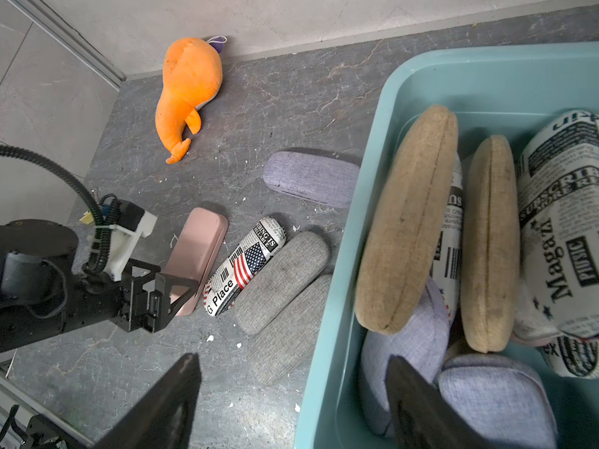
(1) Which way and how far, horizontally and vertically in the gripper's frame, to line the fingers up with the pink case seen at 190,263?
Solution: Left: 0.174 m and down: 0.160 m.
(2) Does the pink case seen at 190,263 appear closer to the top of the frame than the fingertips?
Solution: Yes.
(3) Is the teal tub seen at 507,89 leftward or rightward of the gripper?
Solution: Right.
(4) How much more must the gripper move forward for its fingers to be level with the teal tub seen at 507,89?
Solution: 0.165 m.
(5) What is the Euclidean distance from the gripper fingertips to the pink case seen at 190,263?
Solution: 0.370 m.
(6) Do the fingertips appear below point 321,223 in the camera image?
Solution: Yes.
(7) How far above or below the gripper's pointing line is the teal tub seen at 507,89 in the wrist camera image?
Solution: Up: 0.083 m.
